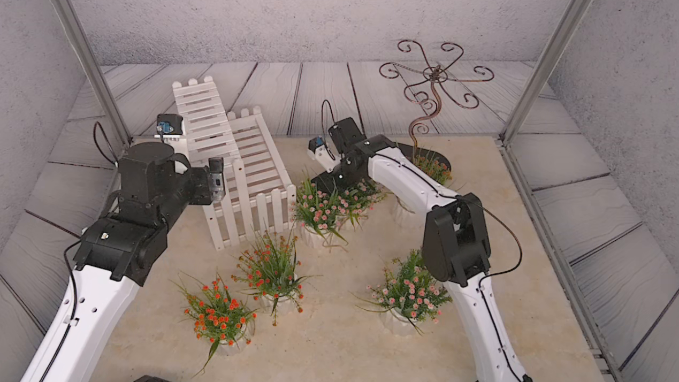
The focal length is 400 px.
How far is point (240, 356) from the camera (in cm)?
83.3
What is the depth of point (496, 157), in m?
1.194
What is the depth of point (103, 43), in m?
1.025
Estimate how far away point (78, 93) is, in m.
1.027
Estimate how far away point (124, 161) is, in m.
0.486
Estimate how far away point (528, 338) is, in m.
0.856
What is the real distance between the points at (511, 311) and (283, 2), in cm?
87.0
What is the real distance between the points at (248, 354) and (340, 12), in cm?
80.0
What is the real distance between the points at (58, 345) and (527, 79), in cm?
119.9
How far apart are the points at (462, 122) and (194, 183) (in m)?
0.927
